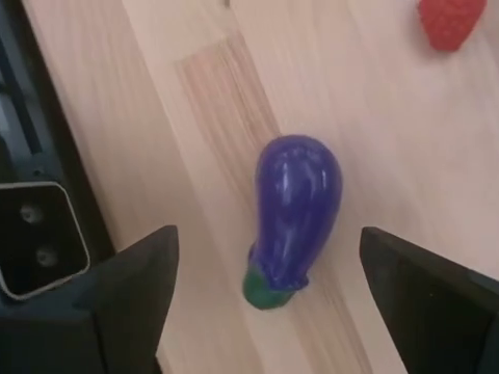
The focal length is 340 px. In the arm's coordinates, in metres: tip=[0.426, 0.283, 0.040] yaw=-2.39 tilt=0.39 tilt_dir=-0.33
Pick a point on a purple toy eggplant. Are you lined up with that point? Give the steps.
Purple toy eggplant: at (298, 172)
Spot straight below the gripper: (283, 233)
Gap right in the image ~ 0.006 m
Gap up in the image ~ 0.024 m
Image right, in the arm's axes = (cos(yaw), sin(yaw)) = (cos(-2.39), sin(-2.39)) = (-0.731, -0.683)
Image up, in the arm's axes = (-sin(yaw), cos(yaw)) = (0.683, -0.731)
Move = gap right * image right + gap up * image up = 0.006 * (-0.731, -0.683) + 0.024 * (0.683, -0.731) = (0.012, -0.022) m
New position = tip + move = (0.426, 0.283) + (0.012, -0.022) = (0.438, 0.261) m
Length of the move = sqrt(0.012**2 + (-0.022)**2) = 0.025 m
Lined up (within 0.02 m)? 0.025 >= 0.02, so no
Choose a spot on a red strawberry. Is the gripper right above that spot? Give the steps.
Red strawberry: at (450, 16)
Spot straight below the gripper: (283, 233)
Gap right in the image ~ 0.063 m
Gap up in the image ~ 0.083 m
Image right, in the arm's axes = (cos(yaw), sin(yaw)) = (cos(-2.39), sin(-2.39)) = (-0.731, -0.683)
Image up, in the arm's axes = (-sin(yaw), cos(yaw)) = (0.683, -0.731)
Move = gap right * image right + gap up * image up = 0.063 * (-0.731, -0.683) + 0.083 * (0.683, -0.731) = (0.011, -0.104) m
New position = tip + move = (0.426, 0.283) + (0.011, -0.104) = (0.437, 0.179) m
Length of the move = sqrt(0.011**2 + (-0.104)**2) = 0.105 m
Lined up (within 0.02 m)? 0.105 >= 0.02, so no
